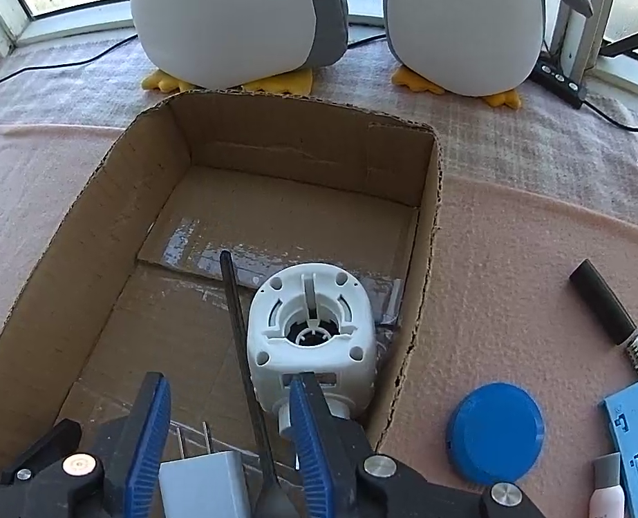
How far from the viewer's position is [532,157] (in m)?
0.278

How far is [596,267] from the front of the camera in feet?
0.757

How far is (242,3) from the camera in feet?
0.846

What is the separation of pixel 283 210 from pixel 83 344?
0.141 metres

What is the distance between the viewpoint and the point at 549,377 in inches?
7.90

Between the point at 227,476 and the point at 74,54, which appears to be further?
the point at 74,54

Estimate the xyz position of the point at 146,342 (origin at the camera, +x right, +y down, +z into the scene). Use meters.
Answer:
(-0.093, 0.046, 0.217)

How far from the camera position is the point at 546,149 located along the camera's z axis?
0.925ft

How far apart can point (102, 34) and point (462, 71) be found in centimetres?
40.7

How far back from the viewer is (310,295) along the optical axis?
18.2 cm

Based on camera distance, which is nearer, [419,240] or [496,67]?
[419,240]

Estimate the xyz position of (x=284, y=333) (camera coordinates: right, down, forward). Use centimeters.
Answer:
(-1.4, 3.1, 17.6)

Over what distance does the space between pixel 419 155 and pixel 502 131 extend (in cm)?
12.3

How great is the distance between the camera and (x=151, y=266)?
241 millimetres

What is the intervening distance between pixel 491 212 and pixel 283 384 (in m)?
0.173

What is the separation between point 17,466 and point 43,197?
22.2 cm

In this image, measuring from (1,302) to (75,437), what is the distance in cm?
13.1

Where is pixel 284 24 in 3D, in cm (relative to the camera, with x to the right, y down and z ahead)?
(-1.7, -16.8, 27.4)

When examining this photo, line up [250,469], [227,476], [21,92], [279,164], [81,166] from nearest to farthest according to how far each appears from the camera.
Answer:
[227,476] < [250,469] < [279,164] < [81,166] < [21,92]

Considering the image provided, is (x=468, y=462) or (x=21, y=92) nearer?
(x=468, y=462)

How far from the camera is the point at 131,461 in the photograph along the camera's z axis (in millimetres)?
73

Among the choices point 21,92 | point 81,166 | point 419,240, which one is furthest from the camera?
point 21,92

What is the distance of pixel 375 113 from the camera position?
0.675 feet
